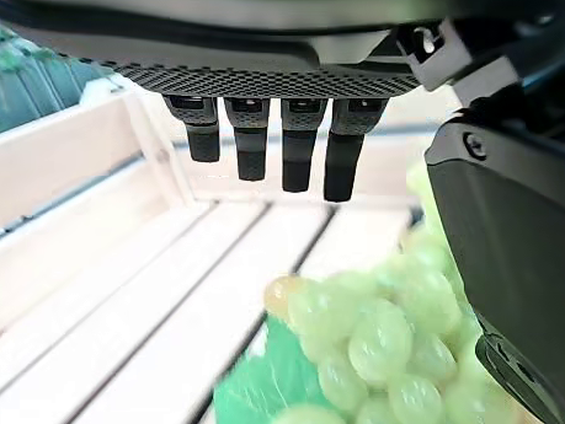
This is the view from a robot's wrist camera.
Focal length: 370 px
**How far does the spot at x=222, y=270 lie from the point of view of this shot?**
About 10.9 in.

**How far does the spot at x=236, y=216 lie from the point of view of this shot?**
About 13.3 in.

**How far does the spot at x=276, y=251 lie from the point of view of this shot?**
About 11.2 in.

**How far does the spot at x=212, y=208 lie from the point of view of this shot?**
About 14.4 in.

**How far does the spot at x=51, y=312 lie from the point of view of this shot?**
About 10.7 in.

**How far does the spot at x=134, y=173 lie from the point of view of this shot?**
About 14.0 in.

